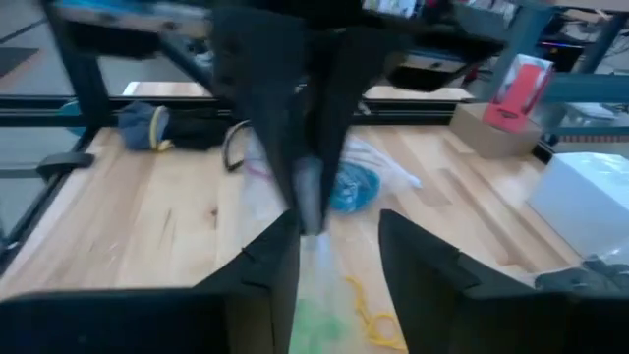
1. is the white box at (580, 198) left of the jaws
No
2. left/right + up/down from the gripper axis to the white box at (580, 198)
Right 30.4 centimeters, down 10.1 centimeters
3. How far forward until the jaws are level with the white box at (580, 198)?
24.8 centimeters
